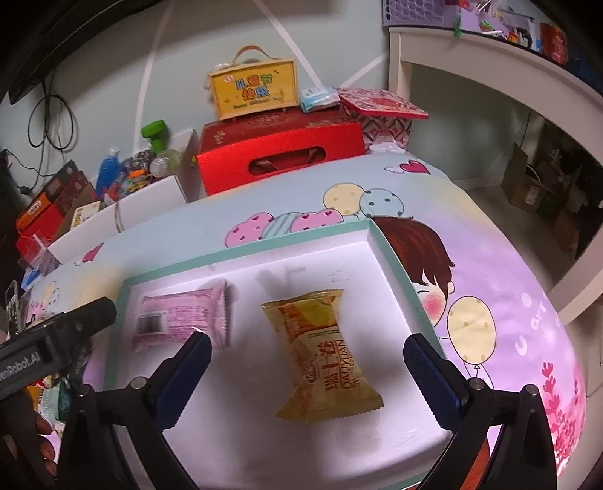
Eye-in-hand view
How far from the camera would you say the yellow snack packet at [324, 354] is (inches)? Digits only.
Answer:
5.3
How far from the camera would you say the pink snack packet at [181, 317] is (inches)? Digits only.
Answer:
6.7
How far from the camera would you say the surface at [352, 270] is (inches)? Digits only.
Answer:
8.9
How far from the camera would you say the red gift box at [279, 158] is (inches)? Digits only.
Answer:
16.0
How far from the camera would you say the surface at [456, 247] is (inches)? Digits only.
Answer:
8.7
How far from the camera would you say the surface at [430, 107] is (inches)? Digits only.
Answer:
25.7
